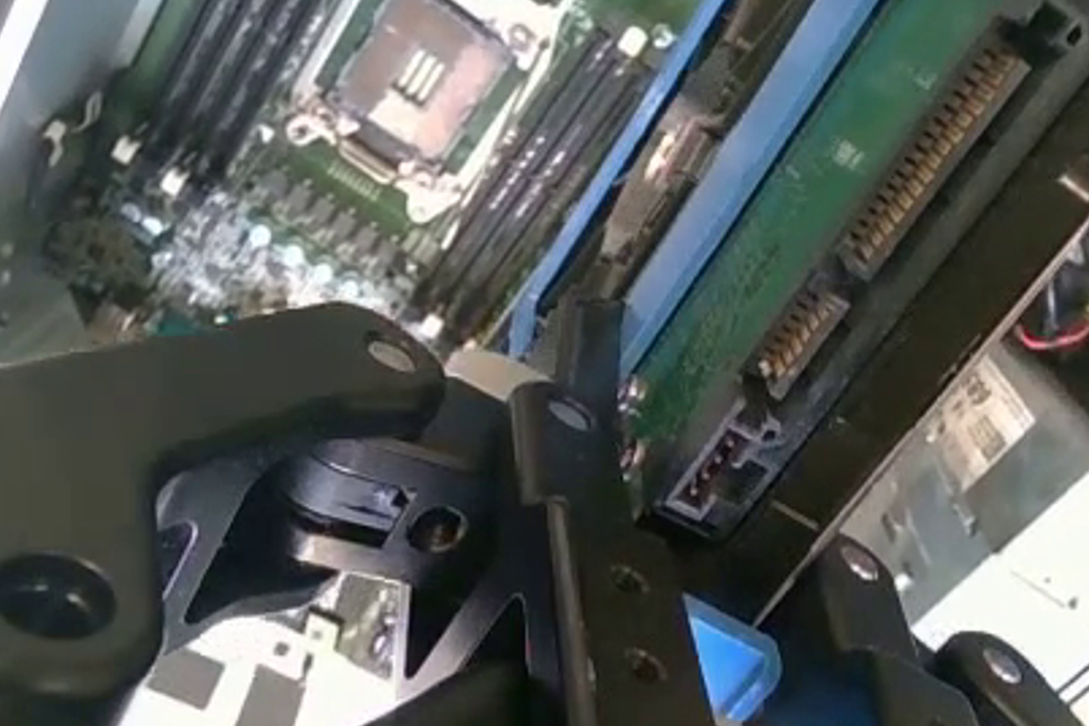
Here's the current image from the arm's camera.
Input: How wide is the square chip at (426, 66), so I know how far to open the claw (m)?
Output: My estimate is 0.049 metres.
